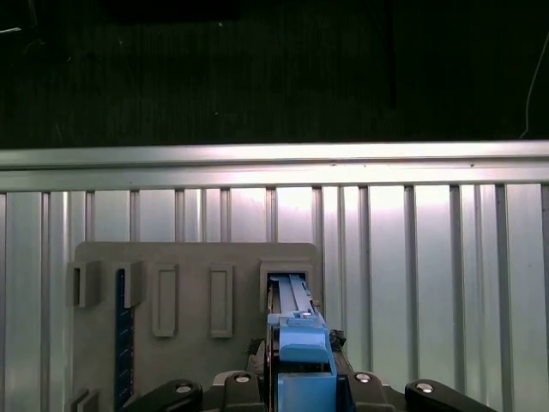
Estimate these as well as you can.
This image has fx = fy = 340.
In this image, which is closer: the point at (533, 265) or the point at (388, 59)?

point at (533, 265)

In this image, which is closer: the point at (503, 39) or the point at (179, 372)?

point at (179, 372)

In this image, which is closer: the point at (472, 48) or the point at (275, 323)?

point at (275, 323)

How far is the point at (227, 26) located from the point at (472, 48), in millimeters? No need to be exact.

821

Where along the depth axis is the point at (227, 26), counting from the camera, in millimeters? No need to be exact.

1126

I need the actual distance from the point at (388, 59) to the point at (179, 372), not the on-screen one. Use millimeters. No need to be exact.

1146

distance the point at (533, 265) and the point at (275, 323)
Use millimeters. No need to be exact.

267

